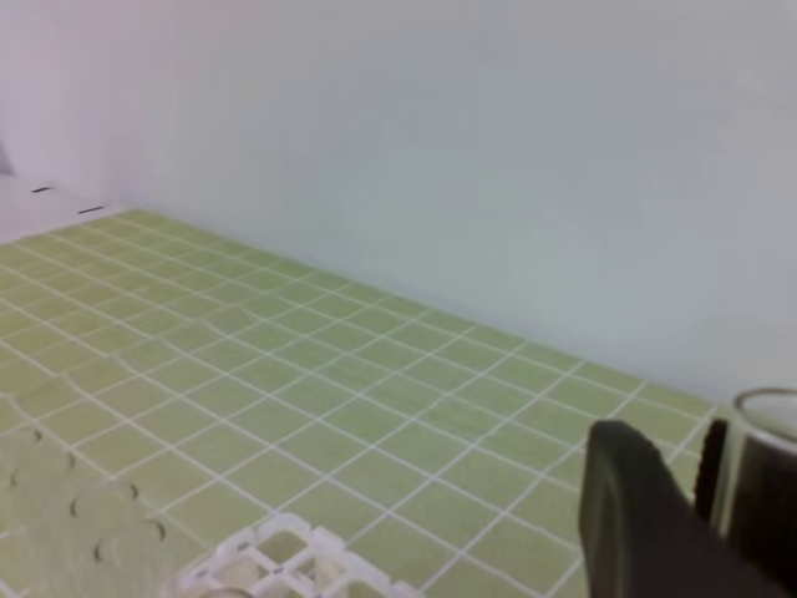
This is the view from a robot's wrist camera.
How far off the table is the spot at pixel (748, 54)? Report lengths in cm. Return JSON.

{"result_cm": 22.1}

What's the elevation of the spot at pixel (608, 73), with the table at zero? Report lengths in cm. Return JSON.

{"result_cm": 20.5}

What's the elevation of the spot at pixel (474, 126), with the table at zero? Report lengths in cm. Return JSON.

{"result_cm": 15.9}

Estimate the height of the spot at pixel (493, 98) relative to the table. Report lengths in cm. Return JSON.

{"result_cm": 18.1}

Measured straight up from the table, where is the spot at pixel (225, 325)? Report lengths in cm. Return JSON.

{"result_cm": 0.0}

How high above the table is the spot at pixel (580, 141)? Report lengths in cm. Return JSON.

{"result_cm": 15.9}

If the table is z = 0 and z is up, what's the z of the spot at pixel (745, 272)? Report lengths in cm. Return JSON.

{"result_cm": 9.1}

